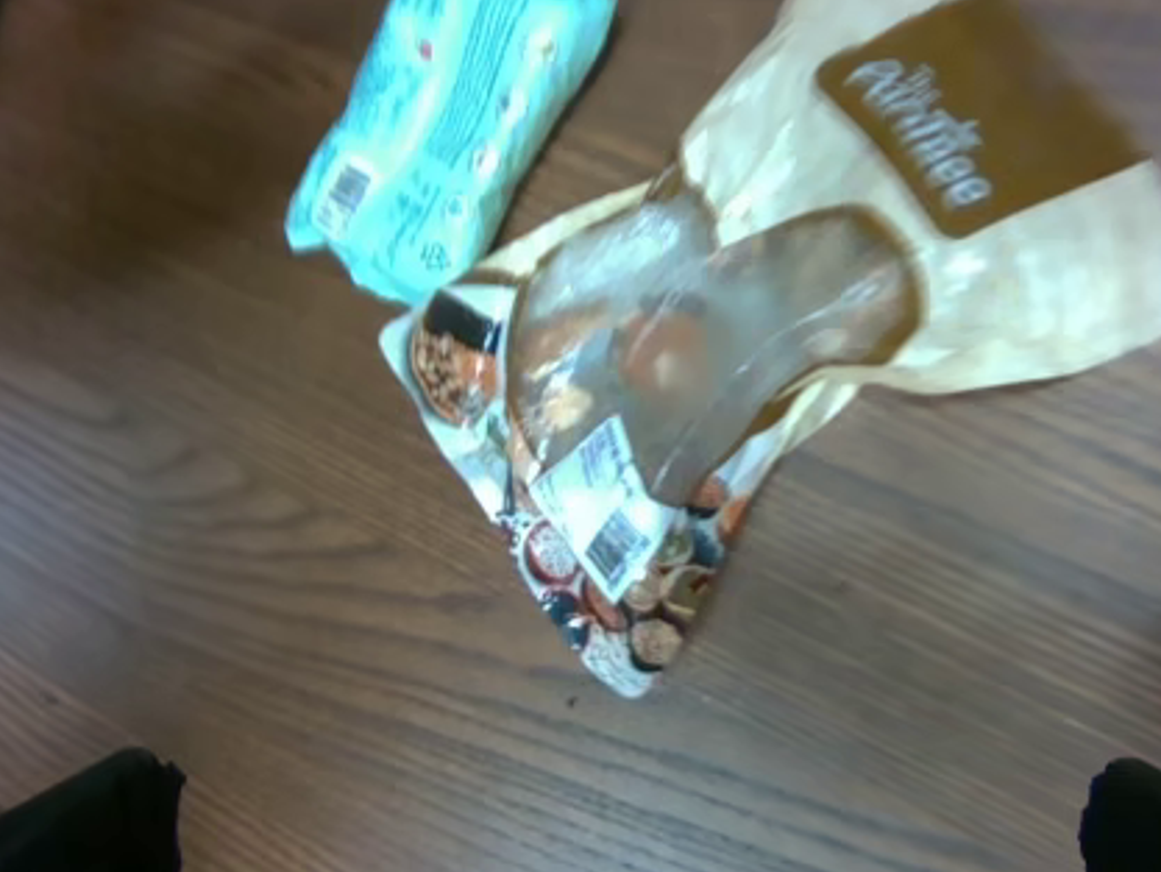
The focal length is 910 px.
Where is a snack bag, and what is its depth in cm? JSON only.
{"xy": [906, 232], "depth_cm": 23.0}
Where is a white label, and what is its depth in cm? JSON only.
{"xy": [597, 505], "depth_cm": 26.9}
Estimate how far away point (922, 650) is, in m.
0.28
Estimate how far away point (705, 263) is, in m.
0.27
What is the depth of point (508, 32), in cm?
28.8
